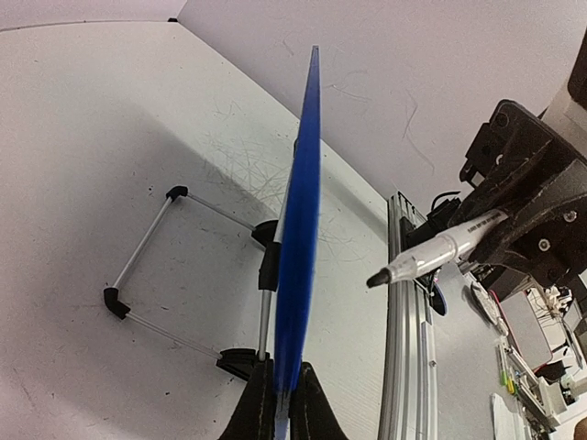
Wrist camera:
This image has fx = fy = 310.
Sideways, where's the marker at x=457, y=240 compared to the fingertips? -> Right by 5.3 cm.
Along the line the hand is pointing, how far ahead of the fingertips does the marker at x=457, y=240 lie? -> 1.4 cm.
